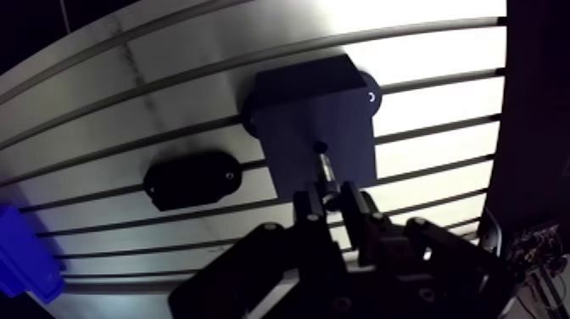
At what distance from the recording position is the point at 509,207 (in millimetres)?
1648

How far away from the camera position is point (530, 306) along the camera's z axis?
1550 mm

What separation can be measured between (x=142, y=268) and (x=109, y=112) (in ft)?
0.80

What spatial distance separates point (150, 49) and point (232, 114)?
3.60 inches

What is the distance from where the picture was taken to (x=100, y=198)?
340 mm

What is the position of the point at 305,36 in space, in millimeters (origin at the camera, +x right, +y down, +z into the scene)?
(25, -98, 237)

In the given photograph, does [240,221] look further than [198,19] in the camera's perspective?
Yes

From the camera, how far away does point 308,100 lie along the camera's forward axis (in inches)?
7.65

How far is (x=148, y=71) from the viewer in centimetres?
25.3

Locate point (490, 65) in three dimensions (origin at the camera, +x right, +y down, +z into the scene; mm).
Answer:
(200, -89, 241)

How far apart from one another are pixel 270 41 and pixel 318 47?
1.54 inches

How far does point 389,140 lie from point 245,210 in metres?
0.17

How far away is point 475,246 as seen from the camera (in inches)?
4.29

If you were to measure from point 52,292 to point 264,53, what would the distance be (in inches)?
18.30

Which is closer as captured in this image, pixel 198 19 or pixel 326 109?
pixel 326 109

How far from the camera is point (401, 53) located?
0.24 m

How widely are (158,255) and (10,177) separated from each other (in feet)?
0.76

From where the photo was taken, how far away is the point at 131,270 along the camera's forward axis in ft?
1.37

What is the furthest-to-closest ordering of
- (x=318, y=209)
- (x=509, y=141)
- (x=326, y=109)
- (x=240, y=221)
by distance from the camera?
(x=509, y=141), (x=240, y=221), (x=326, y=109), (x=318, y=209)

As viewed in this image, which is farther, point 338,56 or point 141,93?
point 141,93

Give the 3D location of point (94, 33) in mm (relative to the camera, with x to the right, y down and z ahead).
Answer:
(-151, -110, 230)

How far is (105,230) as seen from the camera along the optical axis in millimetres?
373

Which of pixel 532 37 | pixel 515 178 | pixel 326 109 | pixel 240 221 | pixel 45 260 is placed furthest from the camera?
pixel 515 178
